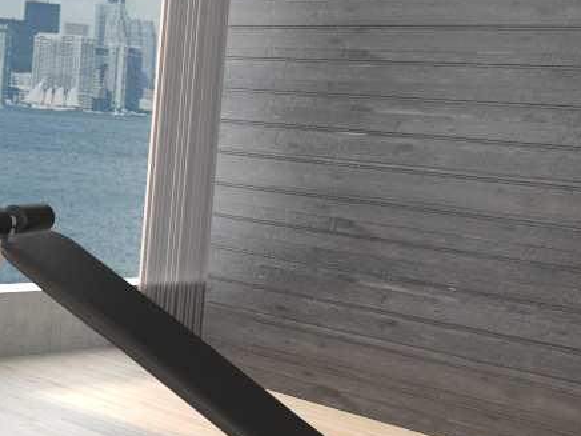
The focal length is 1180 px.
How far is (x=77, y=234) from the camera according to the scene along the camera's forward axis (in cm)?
3378

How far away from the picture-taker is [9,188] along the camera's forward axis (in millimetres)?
33093

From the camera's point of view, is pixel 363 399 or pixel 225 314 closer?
pixel 363 399

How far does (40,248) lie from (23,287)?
83.5 inches

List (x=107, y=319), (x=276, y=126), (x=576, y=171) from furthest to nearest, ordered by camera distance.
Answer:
1. (x=276, y=126)
2. (x=576, y=171)
3. (x=107, y=319)

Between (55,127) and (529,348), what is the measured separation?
30.5 metres

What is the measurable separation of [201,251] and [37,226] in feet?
7.75

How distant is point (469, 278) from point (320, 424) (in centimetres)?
72

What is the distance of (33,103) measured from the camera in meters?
33.1

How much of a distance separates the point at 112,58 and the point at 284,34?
29731 mm

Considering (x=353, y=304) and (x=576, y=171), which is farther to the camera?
(x=353, y=304)

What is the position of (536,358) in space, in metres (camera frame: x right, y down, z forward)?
(0.78, 0.44, 3.77)

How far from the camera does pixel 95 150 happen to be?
1326 inches

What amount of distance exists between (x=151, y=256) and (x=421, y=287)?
1.54m

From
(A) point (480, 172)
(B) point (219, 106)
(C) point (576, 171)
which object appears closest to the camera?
(C) point (576, 171)

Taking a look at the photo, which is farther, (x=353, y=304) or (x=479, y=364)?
(x=353, y=304)

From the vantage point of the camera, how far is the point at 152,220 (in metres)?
5.18

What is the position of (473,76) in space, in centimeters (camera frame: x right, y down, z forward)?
(62, -47, 393)

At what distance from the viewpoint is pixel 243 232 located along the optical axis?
184 inches

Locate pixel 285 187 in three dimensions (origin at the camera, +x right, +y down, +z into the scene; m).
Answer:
(-0.02, -0.12, 4.51)

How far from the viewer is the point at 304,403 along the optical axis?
440 cm

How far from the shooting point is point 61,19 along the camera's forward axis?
3306cm

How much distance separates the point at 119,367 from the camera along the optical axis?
188 inches
